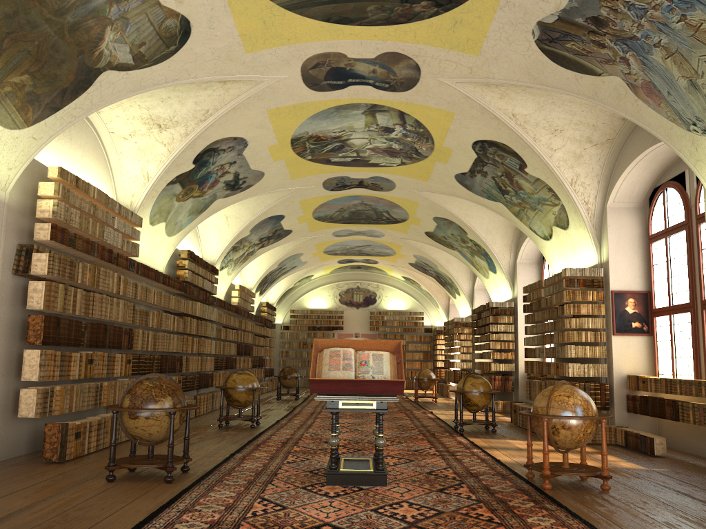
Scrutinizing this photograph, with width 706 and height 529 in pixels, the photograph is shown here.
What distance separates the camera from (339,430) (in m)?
9.33

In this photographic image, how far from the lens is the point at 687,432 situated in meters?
12.0

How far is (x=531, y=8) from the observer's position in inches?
367

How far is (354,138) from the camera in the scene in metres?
16.2

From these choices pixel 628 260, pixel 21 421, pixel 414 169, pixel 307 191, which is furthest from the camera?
pixel 307 191

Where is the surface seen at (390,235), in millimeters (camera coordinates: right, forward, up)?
(1713, 27869, 1862)

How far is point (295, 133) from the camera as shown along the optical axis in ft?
50.5

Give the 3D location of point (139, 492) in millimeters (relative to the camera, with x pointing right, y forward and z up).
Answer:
(-2658, 7614, -2686)

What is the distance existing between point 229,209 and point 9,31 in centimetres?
1287

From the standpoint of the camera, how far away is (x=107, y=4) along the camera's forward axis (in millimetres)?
8557

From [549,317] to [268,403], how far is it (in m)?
12.1

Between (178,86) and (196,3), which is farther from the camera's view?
(178,86)

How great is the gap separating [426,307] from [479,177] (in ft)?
75.8

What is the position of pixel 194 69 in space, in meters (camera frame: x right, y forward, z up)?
(-2.87, 11.04, 3.75)

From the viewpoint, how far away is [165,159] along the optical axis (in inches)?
540

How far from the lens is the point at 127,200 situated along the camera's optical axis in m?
14.1

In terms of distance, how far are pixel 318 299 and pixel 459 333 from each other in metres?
10.8

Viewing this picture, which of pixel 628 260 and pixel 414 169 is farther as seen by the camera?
pixel 414 169

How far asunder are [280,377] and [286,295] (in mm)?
14023

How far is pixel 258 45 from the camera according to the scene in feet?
36.0

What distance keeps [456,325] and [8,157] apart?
74.7ft

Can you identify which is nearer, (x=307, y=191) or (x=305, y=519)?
(x=305, y=519)

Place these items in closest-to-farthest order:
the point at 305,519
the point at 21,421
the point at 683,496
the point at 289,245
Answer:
the point at 305,519 < the point at 683,496 < the point at 21,421 < the point at 289,245
